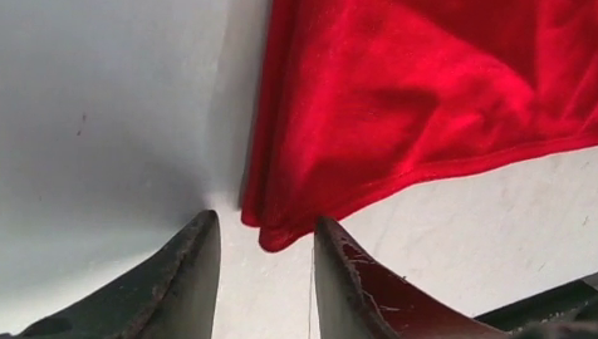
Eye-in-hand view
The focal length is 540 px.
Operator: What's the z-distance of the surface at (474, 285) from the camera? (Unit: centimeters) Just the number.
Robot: 29.2
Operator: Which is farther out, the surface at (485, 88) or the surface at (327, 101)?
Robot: surface at (485, 88)
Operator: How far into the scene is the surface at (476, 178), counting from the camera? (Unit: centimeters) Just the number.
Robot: 23.3
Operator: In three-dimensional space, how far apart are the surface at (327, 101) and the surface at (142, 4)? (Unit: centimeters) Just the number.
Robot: 5.7
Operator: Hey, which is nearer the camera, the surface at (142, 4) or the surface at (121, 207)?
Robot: surface at (142, 4)
